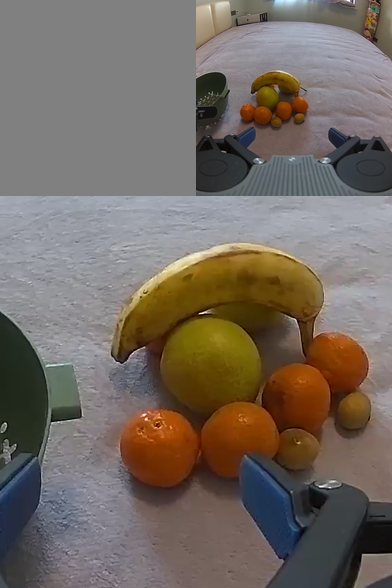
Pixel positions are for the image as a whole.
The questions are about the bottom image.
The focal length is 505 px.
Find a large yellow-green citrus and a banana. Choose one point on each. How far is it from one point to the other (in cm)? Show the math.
Large yellow-green citrus: pixel (211, 365), depth ≈ 30.3 cm
Banana: pixel (221, 284), depth ≈ 31.2 cm
Offset in the image plane ≈ 5.1 cm
Depth offset = 31.2 - 30.3 = 0.9 cm
Distance = √(offset in the image plane² + depth offset²) = √(5.1² + 0.9²) = 5.2 cm
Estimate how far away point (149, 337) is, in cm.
32.9
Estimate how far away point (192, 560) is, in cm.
26.0
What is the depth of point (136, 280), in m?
0.415
